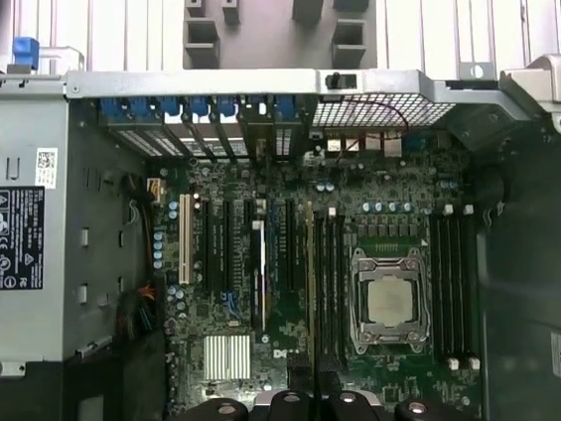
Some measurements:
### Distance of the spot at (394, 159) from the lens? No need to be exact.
About 39 centimeters from the camera.

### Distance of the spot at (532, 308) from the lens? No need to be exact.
About 30 centimeters from the camera.

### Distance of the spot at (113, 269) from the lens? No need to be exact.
About 32 centimeters from the camera.

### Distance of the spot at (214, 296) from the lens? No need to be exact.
About 38 centimeters from the camera.

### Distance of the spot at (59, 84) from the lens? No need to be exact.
About 25 centimeters from the camera.

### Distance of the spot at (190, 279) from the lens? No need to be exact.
About 38 centimeters from the camera.

